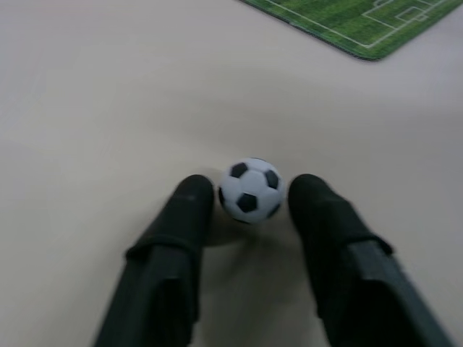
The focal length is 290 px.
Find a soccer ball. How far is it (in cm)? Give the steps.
Position in the image: (250, 190)
Edge pixels: (223, 208), (278, 174)
Span in pixels = √((278 - 223)² + (208 - 174)²) = 65 px
Physical span ≈ 2.2 cm
Depth = focal length · physical span / span in pixels = 290 · 2.2 / 65 = 9.8 cm
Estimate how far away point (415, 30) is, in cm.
20.6
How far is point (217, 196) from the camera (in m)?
0.102
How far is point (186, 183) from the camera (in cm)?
9.2
